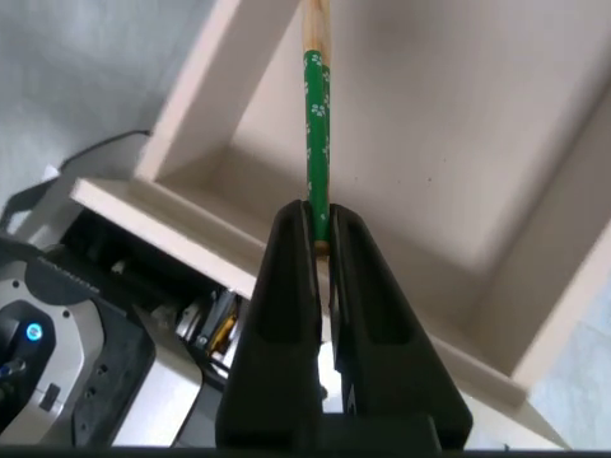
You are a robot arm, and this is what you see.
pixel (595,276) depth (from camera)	32 cm
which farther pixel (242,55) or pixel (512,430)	Pixel (242,55)
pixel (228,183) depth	47 cm
